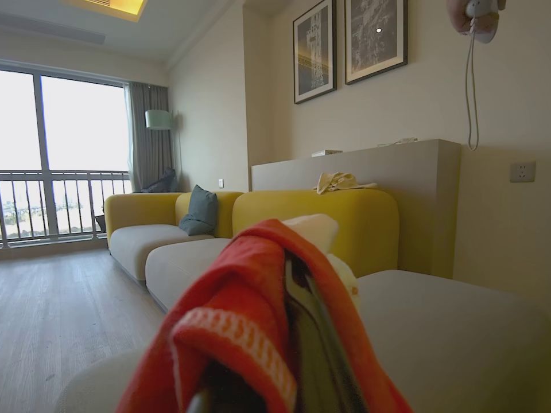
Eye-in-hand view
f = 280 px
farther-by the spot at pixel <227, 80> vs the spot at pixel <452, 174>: 123 centimeters
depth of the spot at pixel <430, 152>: 119 centimeters
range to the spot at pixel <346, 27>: 181 centimeters
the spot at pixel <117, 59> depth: 322 centimeters
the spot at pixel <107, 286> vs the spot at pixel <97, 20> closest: The spot at pixel <107, 286>
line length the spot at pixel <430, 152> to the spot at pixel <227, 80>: 191 centimeters
